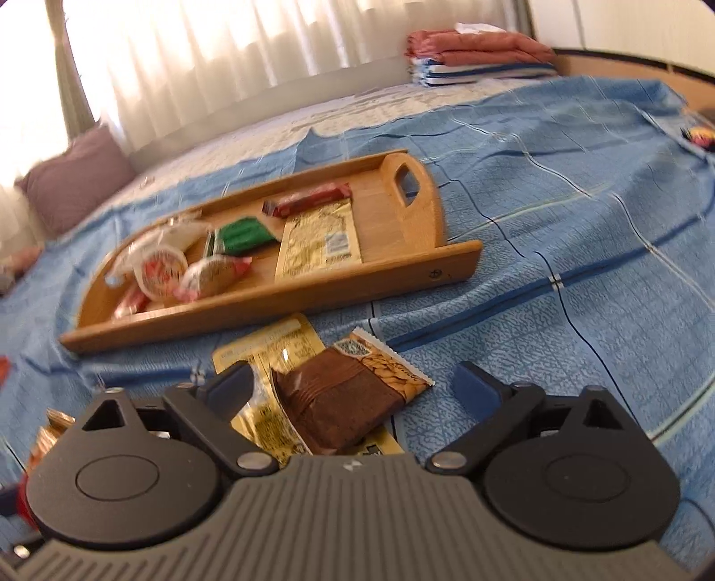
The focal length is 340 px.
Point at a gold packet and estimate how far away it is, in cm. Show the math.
Location: (318, 237)
Opposite edges: (280, 246), (356, 230)
Apparent span = √((356 − 280)² + (246 − 230)²) = 78 px
Real span ≈ 6.5 cm
Depth = focal length × real span ÷ apparent span = 340 × 6.5 ÷ 78 = 28.3 cm
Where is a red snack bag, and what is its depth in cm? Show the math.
Location: (299, 202)
Opposite edges: (263, 212), (349, 188)
Apparent span = √((349 − 263)² + (212 − 188)²) = 89 px
Real span ≈ 9.2 cm
Depth = focal length × real span ÷ apparent span = 340 × 9.2 ÷ 89 = 35.1 cm
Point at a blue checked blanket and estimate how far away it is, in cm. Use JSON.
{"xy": [572, 237], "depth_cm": 17.8}
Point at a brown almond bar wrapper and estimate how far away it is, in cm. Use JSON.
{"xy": [346, 390], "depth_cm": 13.8}
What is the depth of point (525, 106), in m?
0.536
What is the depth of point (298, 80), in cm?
131.8
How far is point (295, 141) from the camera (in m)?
0.742
